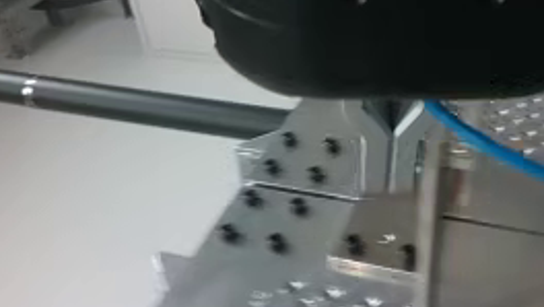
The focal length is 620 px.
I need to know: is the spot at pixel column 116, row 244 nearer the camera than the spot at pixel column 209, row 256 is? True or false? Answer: false
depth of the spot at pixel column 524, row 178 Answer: 0.36 m
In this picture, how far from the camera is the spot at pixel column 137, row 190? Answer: 1.58 m
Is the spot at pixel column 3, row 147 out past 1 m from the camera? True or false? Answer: true
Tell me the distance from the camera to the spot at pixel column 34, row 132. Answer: 1.83 m
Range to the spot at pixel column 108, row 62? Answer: 2.05 m
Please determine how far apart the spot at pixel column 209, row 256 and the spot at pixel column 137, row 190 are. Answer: 1.27 m
